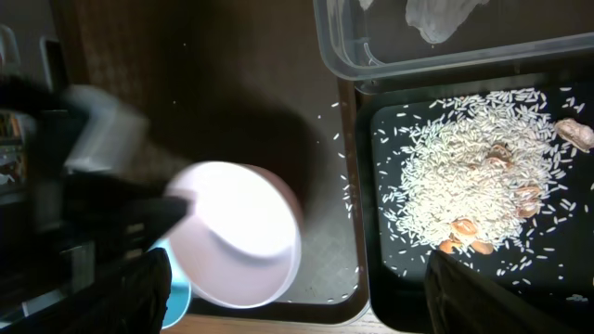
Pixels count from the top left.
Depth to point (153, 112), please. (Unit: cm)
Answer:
Around 31.3 cm.
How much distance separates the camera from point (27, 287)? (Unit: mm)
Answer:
Roughly 155 mm from the viewpoint.
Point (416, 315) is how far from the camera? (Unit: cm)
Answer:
Approximately 25.4 cm.
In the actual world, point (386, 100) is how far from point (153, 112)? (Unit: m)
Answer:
I get 0.232 m.
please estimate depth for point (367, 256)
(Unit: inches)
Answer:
About 10.3 in.
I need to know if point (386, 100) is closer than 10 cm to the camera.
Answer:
no
